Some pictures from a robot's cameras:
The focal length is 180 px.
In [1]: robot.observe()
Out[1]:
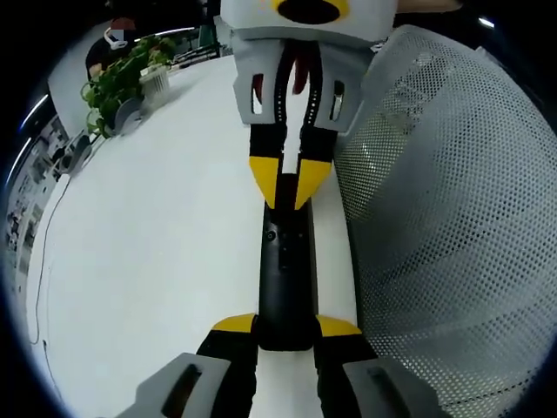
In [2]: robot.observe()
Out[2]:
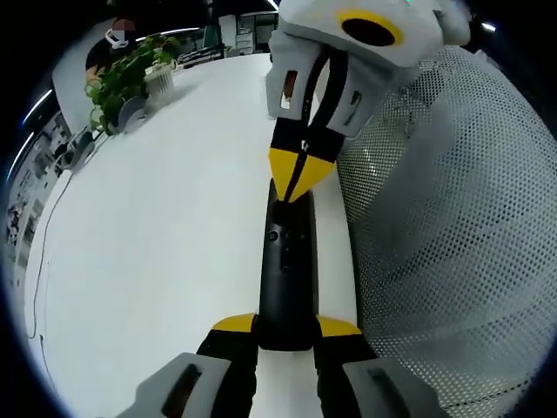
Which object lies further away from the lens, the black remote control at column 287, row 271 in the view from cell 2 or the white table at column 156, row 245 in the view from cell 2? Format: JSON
{"estimate": "white table"}
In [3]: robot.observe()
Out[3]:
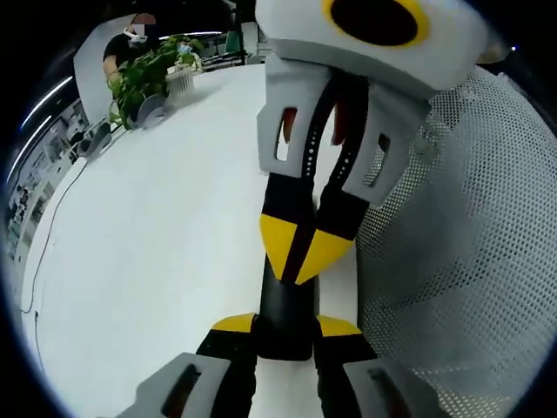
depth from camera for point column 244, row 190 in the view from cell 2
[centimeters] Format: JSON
{"estimate_cm": 18.1}
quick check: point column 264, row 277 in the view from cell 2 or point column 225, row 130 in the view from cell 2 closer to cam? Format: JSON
{"estimate": "point column 264, row 277 in the view from cell 2"}
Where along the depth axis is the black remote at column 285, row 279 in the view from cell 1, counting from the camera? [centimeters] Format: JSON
{"estimate_cm": 12.1}
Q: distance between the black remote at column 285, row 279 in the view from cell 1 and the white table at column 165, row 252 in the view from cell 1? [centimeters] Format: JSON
{"estimate_cm": 11.8}
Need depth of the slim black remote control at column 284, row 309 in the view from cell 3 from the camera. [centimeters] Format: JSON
{"estimate_cm": 11.3}
